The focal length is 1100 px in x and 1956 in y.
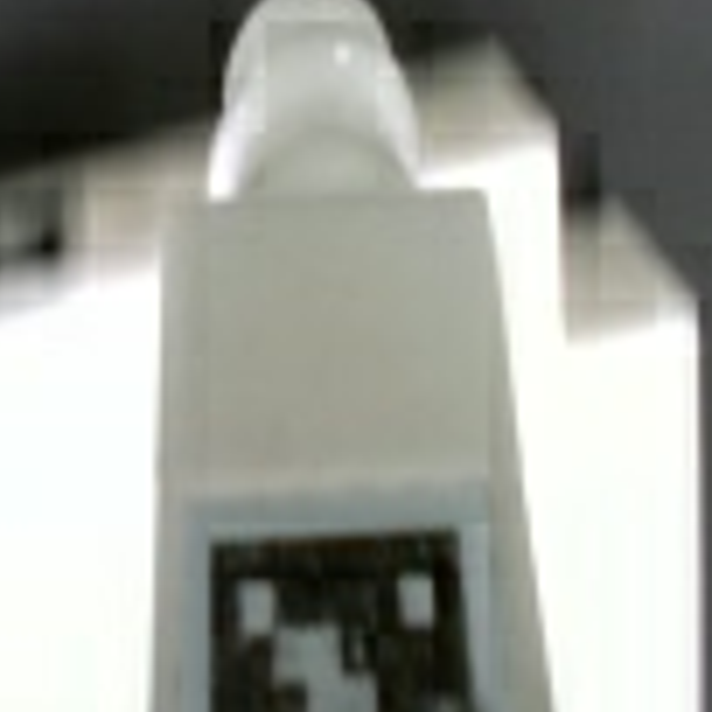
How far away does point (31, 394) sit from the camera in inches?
7.11

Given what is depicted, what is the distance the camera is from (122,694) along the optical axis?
7.73 inches

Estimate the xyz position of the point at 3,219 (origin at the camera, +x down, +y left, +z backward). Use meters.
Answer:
(-0.012, 0.056, -0.170)

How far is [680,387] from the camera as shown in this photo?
0.174 meters

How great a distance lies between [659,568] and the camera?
181 mm

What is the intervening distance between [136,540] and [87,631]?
1.3cm

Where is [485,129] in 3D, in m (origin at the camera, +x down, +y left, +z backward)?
(-0.019, -0.019, -0.164)

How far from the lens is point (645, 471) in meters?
0.177

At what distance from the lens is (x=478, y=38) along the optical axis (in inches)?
7.30

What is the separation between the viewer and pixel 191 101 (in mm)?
178

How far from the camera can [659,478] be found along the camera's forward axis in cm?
17.7

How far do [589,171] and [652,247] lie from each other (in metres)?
0.015

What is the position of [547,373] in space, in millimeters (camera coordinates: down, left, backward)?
(1, -29, -170)

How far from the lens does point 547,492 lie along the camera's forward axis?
17.6 centimetres

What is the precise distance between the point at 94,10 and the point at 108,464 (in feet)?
0.143
